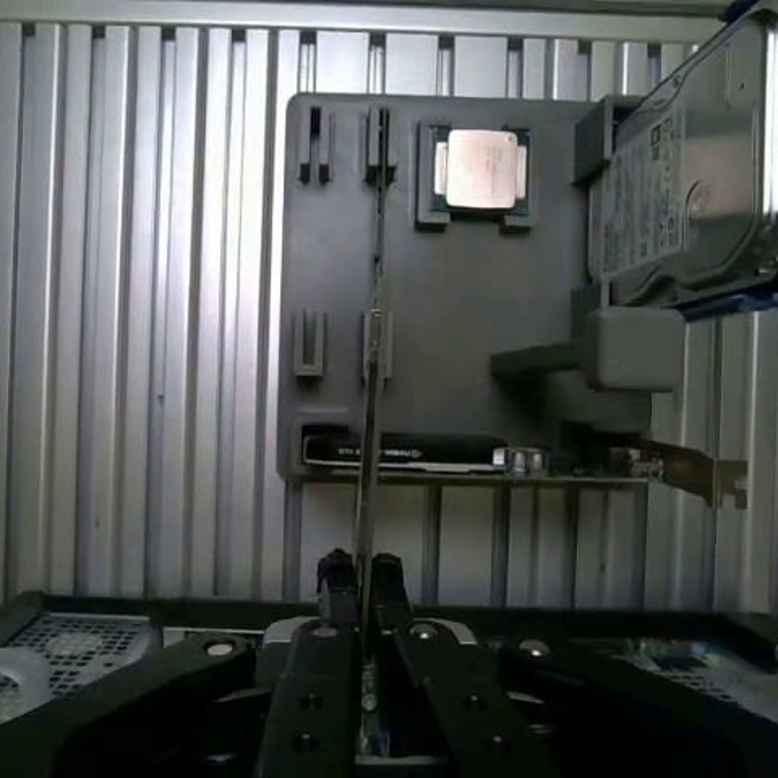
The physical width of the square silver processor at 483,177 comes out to 3.9 cm.
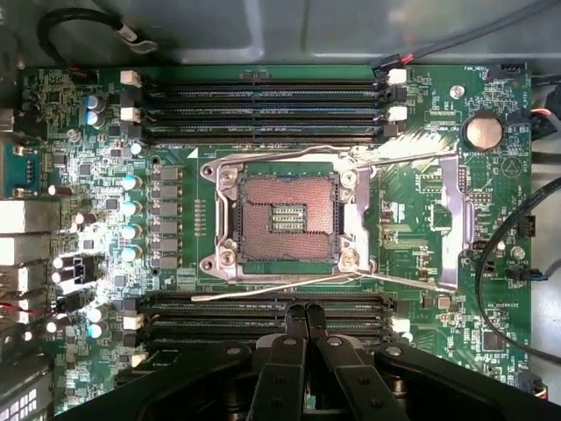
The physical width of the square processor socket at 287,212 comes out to 5.8 cm.
